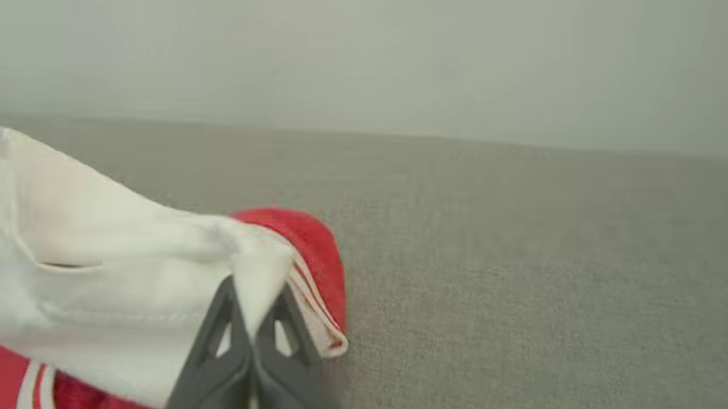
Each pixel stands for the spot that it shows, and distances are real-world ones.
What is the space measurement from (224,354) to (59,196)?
7.8 centimetres

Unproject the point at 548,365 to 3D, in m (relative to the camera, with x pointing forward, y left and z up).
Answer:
(0.211, -0.070, -0.062)

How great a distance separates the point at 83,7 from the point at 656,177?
55.8 centimetres

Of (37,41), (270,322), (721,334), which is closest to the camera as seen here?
(270,322)

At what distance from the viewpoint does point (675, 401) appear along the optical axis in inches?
7.98

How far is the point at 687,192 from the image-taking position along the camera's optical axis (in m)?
0.326

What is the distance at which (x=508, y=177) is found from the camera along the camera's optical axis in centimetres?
33.3

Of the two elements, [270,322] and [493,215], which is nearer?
[270,322]

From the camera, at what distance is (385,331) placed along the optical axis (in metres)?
0.221

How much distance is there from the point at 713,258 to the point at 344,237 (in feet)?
0.573

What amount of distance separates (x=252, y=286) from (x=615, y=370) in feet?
0.571

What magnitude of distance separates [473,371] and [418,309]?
0.119ft

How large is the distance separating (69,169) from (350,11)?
420 mm

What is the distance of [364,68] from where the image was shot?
53.3cm

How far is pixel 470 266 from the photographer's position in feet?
0.842

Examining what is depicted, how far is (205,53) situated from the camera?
55.0 cm

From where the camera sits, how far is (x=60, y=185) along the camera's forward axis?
4.93 inches

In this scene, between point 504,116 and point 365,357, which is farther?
point 504,116

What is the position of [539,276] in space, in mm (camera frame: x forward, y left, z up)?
(254, -79, -34)

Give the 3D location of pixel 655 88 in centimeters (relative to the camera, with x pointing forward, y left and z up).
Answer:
(50.6, -25.1, 10.1)

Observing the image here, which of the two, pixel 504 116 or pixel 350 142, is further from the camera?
pixel 504 116

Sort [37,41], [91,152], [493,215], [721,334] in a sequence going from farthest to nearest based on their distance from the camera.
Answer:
[37,41], [91,152], [493,215], [721,334]

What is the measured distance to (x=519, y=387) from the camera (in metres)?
0.202
